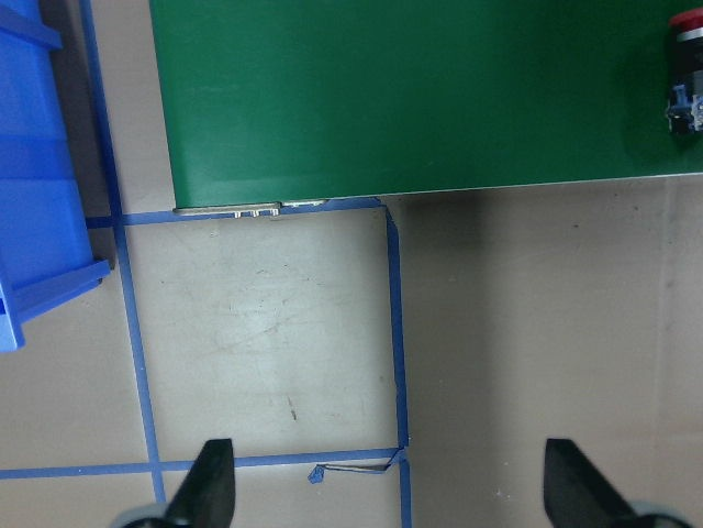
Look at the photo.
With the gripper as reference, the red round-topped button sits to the right.
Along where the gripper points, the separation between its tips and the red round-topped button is 21.1 cm.
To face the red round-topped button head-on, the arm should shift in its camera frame up.
